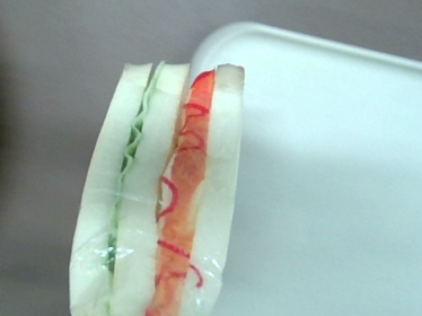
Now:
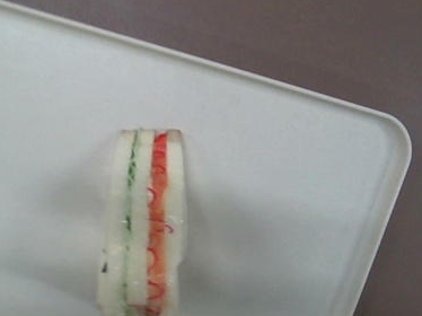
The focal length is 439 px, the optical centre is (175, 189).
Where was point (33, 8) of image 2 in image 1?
[317, 37]
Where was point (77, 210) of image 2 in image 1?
[347, 260]
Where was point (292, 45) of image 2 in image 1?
out of view
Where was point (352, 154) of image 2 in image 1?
out of view
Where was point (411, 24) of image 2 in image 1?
out of view
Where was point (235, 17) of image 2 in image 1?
out of view
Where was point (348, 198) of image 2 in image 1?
out of view
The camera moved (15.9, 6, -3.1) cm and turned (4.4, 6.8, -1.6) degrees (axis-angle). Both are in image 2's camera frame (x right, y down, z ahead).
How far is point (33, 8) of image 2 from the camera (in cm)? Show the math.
Match in image 1: (317, 37)
Lens distortion: small
Corrected for the turn = (317, 37) rotated by (-4.4, -6.8, 1.6) degrees = (262, 81)
Parallax in x = 262 - 33 = 229 px
Pixels from centre = 262 - 175 = 87 px
Depth = (focal length * move right - pixels from centre * move ahead) / parallax = (439 * 15.9 - 87 * (-3.1)) / 229 = (6980.1 - (-269.7)) / 229 = 7249.8 / 229 = 31.7 cm
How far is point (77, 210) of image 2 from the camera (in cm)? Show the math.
Match in image 1: (347, 260)
Lens distortion: small
Corrected for the turn = (347, 260) rotated by (-4.4, -6.8, 1.6) degrees = (289, 296)
Parallax in x = 289 - 77 = 212 px
Pixels from centre = 289 - 175 = 114 px
Depth = (focal length * move right - pixels from centre * move ahead) / parallax = (439 * 15.9 - 114 * (-3.1)) / 212 = (6980.1 - (-353.4)) / 212 = 7333.5 / 212 = 34.6 cm
